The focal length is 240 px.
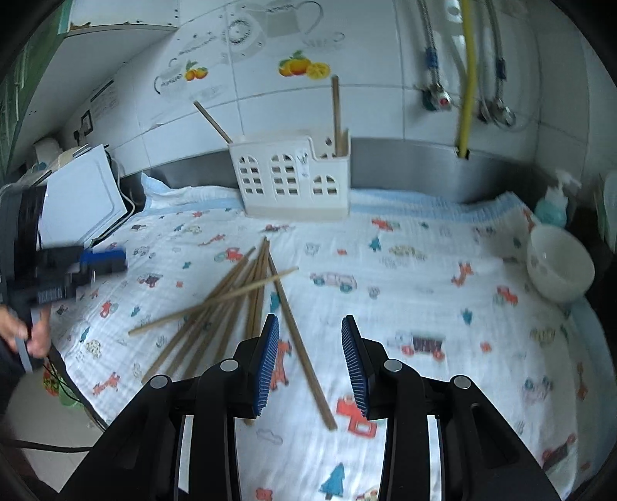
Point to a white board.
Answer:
(81, 197)

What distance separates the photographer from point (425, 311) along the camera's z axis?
0.227 m

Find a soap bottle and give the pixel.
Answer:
(552, 208)

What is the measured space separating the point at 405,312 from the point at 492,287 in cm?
13.2

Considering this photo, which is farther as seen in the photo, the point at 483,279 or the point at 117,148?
the point at 117,148

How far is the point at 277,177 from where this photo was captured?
1.158 feet

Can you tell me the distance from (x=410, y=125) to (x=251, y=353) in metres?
0.460

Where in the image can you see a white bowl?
[559, 266]

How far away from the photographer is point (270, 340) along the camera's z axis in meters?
0.099

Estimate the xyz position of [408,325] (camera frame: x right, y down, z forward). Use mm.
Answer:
(101, 64, 217)

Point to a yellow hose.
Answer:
(470, 77)

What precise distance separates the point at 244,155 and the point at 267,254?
0.544 ft

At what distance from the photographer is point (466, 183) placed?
14.87 inches

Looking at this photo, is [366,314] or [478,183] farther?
[478,183]

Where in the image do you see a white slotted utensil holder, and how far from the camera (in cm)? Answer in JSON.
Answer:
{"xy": [293, 181], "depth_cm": 35.2}

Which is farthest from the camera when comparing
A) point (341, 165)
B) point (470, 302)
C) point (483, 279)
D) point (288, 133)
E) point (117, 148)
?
point (117, 148)

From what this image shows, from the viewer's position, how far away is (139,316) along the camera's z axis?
0.258 metres

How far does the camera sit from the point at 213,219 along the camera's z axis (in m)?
0.441

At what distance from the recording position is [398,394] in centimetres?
6.2

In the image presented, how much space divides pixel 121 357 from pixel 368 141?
517 millimetres

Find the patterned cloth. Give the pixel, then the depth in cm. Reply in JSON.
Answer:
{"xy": [424, 293], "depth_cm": 24.5}

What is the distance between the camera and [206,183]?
51.9 cm

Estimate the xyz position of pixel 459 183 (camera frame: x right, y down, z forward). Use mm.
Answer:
(302, -157, 383)
